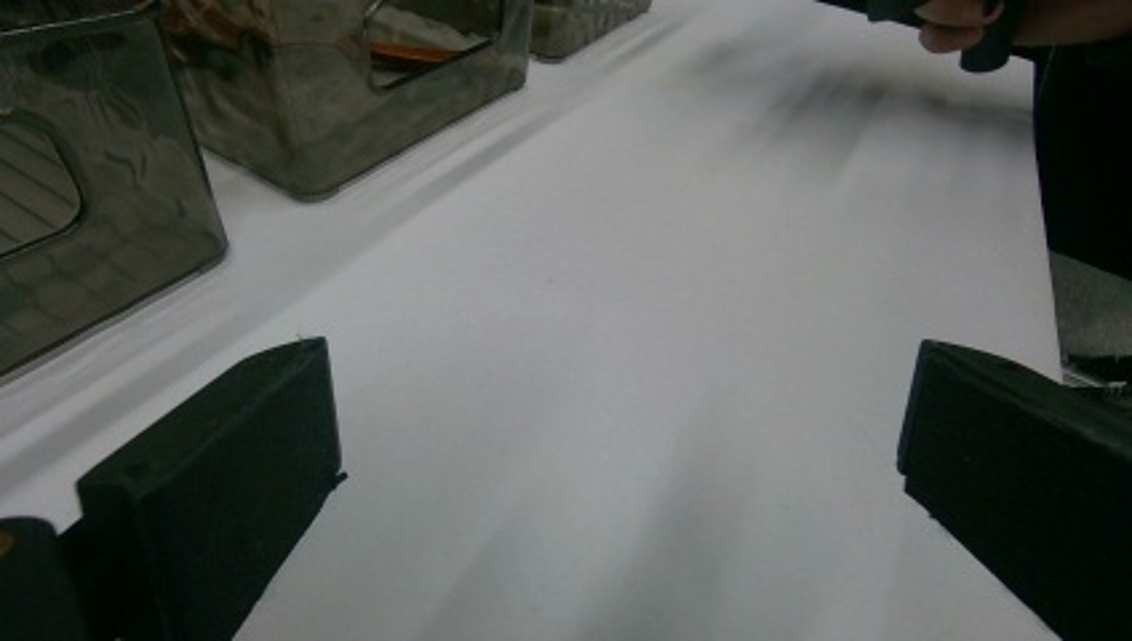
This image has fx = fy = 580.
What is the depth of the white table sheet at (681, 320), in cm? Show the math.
True span: about 33.3 cm
Endpoints: (118, 320), (1053, 320)
Span in the image = 1053 - 118 = 935 px
Depth = focal length * true span / span in the image = 580 * 33.3 / 935 = 20.7 cm
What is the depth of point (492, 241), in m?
0.217
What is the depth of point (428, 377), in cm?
17.0
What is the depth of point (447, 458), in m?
0.152
